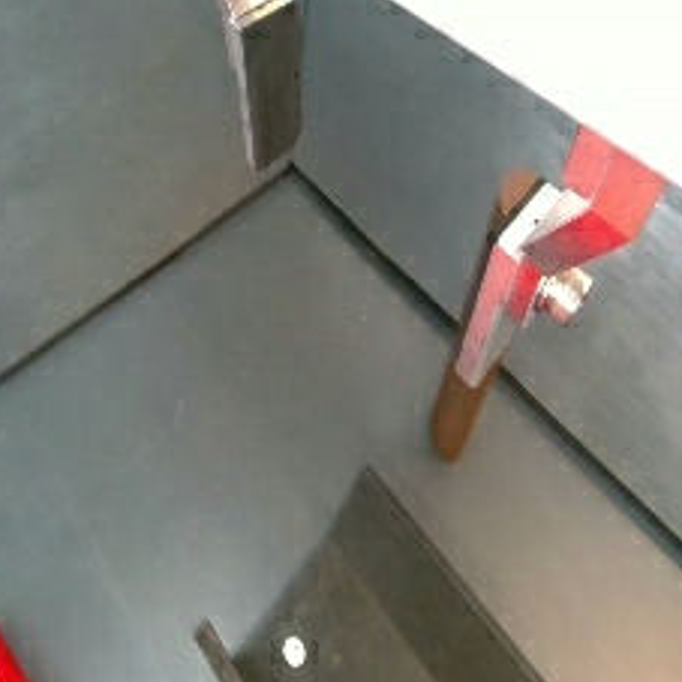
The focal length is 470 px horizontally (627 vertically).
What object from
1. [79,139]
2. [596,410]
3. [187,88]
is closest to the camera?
[596,410]

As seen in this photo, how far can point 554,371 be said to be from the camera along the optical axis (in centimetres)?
31.2

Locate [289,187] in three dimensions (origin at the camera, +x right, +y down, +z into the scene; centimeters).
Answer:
(-4.5, -10.2, 41.4)

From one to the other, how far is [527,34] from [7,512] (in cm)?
32.4

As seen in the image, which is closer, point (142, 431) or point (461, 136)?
point (142, 431)

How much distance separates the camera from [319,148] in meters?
0.401

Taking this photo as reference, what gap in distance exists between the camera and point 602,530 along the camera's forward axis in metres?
0.290

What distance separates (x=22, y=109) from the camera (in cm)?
30.5

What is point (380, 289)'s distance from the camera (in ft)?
1.206

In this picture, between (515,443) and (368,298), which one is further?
(368,298)

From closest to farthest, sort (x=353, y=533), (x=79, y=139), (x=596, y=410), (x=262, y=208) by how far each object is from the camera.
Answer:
(x=353, y=533) → (x=596, y=410) → (x=79, y=139) → (x=262, y=208)

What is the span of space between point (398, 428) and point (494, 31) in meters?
0.253

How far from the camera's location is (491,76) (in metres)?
0.335

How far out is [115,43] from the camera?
332 millimetres

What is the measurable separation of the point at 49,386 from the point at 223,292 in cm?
12.7

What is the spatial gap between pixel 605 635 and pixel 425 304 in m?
0.193

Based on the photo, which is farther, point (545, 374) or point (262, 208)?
point (262, 208)

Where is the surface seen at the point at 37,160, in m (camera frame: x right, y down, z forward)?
(-0.206, -0.092, 0.311)

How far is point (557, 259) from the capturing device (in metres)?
0.097

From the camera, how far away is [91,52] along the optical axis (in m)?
0.324

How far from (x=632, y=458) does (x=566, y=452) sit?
0.038 metres

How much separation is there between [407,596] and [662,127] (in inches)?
8.74

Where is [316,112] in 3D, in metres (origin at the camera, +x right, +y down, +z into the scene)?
(-0.021, -0.148, 0.403)
